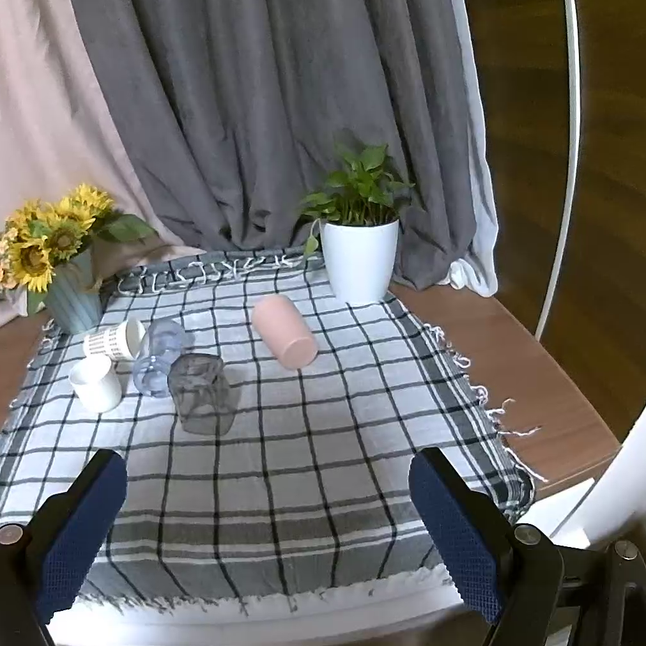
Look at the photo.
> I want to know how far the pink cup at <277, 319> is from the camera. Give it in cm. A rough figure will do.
57 centimeters
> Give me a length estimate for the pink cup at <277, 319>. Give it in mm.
124 millimeters
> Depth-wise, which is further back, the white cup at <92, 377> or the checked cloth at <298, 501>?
The white cup
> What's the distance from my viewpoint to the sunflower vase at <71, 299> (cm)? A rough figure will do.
68 centimeters
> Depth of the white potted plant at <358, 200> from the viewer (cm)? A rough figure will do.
60 centimeters
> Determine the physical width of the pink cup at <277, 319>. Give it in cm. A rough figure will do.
7 centimeters
